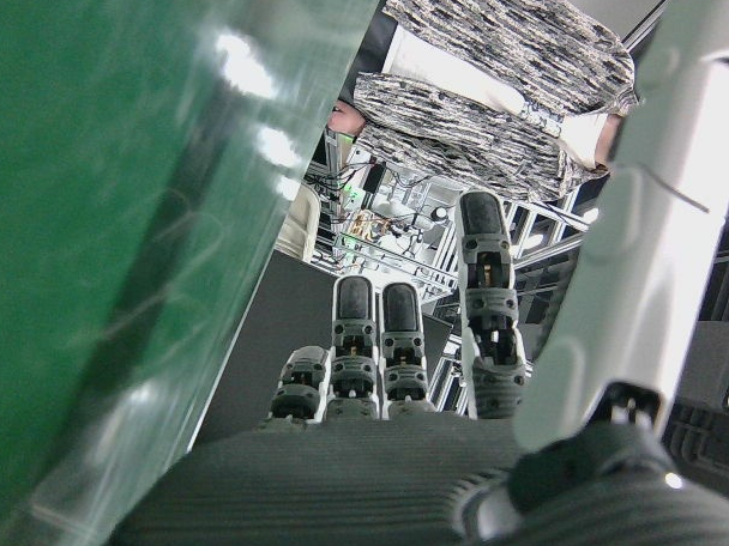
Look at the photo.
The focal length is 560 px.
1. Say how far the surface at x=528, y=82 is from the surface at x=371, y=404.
about 131.9 centimeters
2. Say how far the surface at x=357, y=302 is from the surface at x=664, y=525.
about 17.8 centimeters
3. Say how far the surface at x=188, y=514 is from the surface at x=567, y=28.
about 149.0 centimeters
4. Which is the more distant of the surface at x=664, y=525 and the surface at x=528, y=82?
the surface at x=528, y=82
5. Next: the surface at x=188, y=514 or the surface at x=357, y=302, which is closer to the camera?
the surface at x=188, y=514
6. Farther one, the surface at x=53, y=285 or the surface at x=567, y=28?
the surface at x=567, y=28
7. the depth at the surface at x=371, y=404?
about 20.4 centimeters
